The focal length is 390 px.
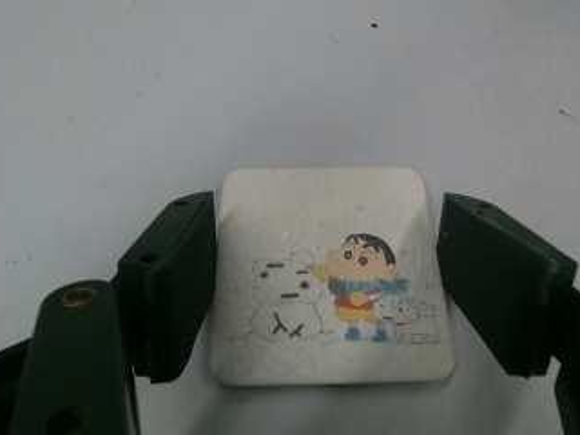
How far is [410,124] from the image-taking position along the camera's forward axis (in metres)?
0.118

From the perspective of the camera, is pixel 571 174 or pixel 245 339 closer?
pixel 245 339

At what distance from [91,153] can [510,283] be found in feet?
0.354

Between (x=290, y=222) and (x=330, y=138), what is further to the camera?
(x=330, y=138)

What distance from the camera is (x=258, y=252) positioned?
89 mm

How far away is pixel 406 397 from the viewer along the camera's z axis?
86mm

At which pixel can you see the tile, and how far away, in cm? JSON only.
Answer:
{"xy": [330, 281], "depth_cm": 8.7}

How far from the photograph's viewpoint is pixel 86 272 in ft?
0.318

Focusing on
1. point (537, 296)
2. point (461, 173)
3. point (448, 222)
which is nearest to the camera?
point (537, 296)

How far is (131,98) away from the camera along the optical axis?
0.392 feet

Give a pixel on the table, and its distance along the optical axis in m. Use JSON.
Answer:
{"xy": [100, 91], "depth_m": 0.121}

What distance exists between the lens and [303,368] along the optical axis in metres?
0.085

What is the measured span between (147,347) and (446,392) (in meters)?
0.065

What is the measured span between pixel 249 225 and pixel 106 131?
0.056 meters

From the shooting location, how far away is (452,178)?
11.0cm

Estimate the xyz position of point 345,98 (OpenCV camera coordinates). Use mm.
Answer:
(17, -37, 122)

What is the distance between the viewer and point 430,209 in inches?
4.15

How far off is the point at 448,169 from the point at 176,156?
0.254 ft

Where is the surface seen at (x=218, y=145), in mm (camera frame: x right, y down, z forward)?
(-20, -20, 113)
